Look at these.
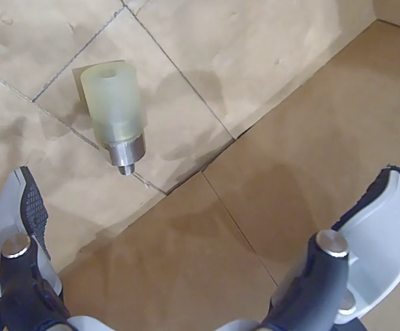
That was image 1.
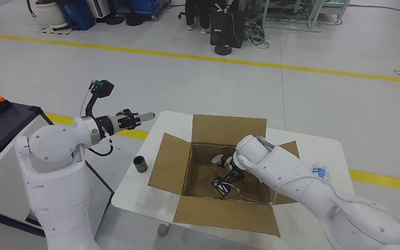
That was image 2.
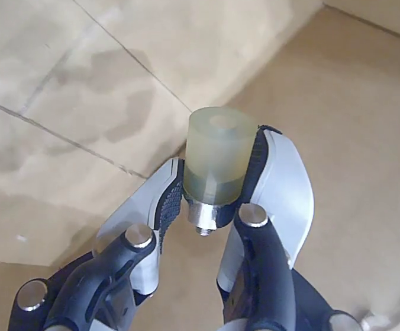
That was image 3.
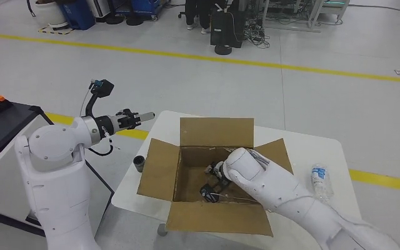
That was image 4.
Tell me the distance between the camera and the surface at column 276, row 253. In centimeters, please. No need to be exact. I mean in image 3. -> Approximately 8 centimeters.
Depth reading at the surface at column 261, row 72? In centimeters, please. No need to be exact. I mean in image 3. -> The surface at column 261, row 72 sits about 21 centimeters away.
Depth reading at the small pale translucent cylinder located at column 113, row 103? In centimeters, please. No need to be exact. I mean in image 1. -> Somewhere near 12 centimeters.
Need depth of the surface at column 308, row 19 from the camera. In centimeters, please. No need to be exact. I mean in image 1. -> Close to 16 centimeters.
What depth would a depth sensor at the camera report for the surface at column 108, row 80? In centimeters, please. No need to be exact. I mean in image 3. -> 15 centimeters from the camera.
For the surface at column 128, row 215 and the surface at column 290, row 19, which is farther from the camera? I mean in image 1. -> It's the surface at column 128, row 215.
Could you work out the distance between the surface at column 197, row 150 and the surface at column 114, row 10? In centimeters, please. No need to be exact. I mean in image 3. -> ~8 centimeters
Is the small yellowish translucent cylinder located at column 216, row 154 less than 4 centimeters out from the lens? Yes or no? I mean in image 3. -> no
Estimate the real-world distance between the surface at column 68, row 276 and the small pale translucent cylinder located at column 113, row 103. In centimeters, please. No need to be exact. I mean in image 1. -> Just about 16 centimeters.
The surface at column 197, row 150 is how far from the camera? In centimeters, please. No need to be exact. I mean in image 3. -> Roughly 10 centimeters.
